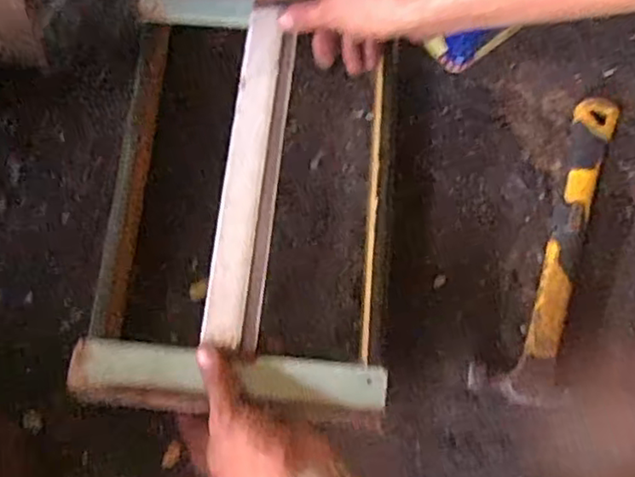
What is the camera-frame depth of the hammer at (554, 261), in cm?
55.7
